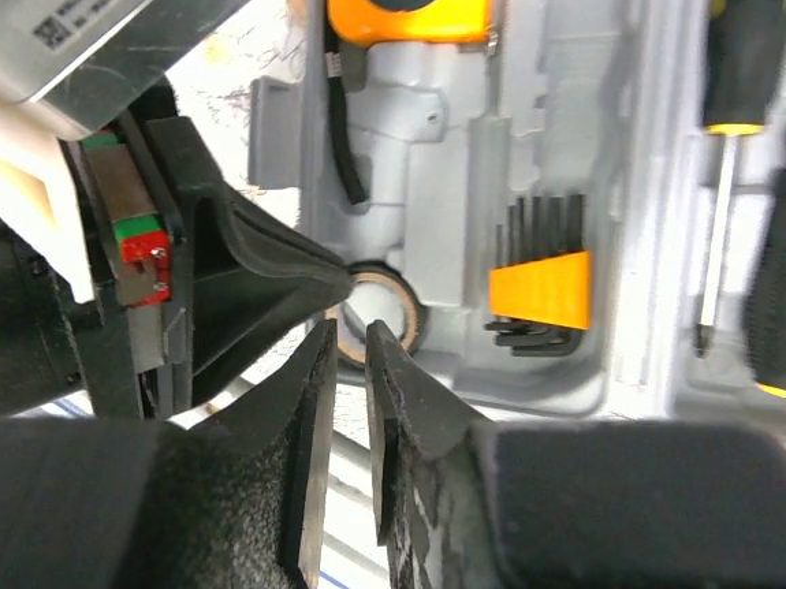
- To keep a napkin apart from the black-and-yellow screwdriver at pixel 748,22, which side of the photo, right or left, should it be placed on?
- Left.
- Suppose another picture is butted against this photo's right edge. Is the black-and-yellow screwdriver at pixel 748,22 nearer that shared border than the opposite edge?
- Yes.
